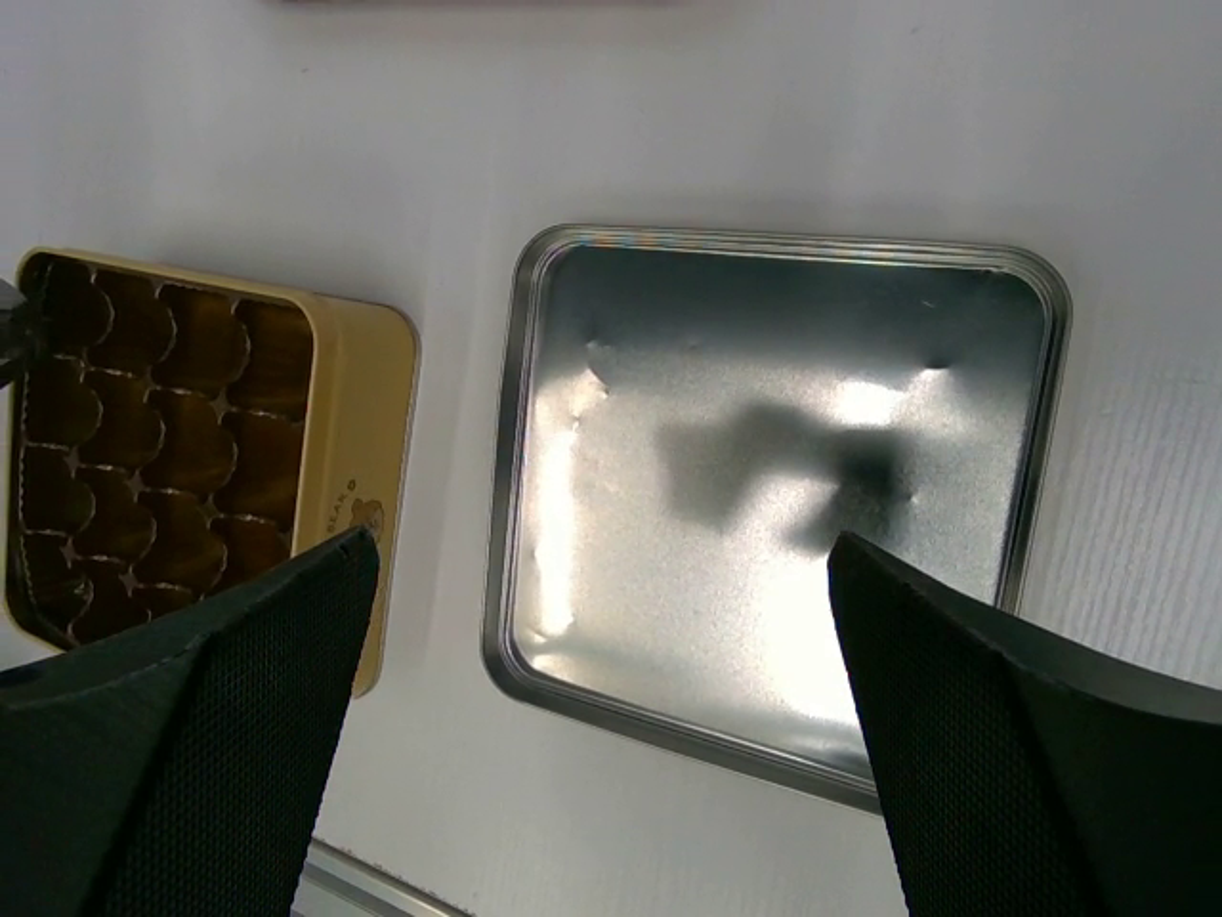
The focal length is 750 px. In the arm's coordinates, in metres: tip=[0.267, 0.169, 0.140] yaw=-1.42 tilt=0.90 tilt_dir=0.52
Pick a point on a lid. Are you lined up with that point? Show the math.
Lid: pixel (764, 478)
Going straight down, the gripper lands at: (753, 493)
Offset right in the image ≈ 0.004 m
Offset up in the image ≈ 0.005 m
Image right, in the arm's axes = (cos(yaw), sin(yaw)) = (cos(-1.42), sin(-1.42)) = (0.150, -0.989)
Image up, in the arm's axes = (-sin(yaw), cos(yaw)) = (0.989, 0.150)
Move = offset right * image right + offset up * image up = 0.004 * (0.150, -0.989) + 0.005 * (0.989, 0.150) = (0.006, -0.003) m
Target = tip + move = (0.267, 0.169) + (0.006, -0.003) = (0.273, 0.166) m
Length of the move = sqrt(0.006^2 + (-0.003)^2) = 0.007 m
Lined up (within 0.02 m)? 0.007 < 0.02, so yes
